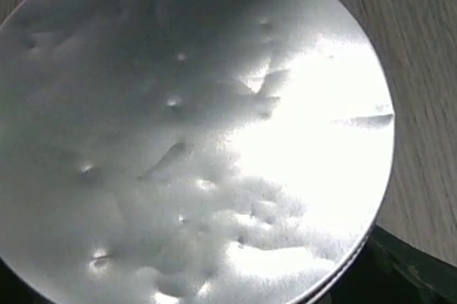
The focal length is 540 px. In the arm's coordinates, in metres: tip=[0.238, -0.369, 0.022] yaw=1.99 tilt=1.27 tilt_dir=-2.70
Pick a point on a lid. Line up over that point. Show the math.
Lid: pixel (176, 117)
Where the gripper would land: (183, 217)
Gap right in the image ≈ 0.003 m
Gap up in the image ≈ 0.003 m
Image right, in the arm's axes = (cos(yaw), sin(yaw)) = (cos(1.99), sin(1.99)) = (-0.407, 0.913)
Image up, in the arm's axes = (-sin(yaw), cos(yaw)) = (-0.913, -0.407)
Move = gap right × image right + gap up × image up = 0.003 × (-0.407, 0.913) + 0.003 × (-0.913, -0.407) = (-0.004, 0.002) m
Target = tip + move = (0.238, -0.369) + (-0.004, 0.002) = (0.234, -0.367) m
Length of the move = √((-0.004)² + 0.002²) = 0.004 m
Already lined up (within 0.02 m)? 0.004 < 0.02, so yes
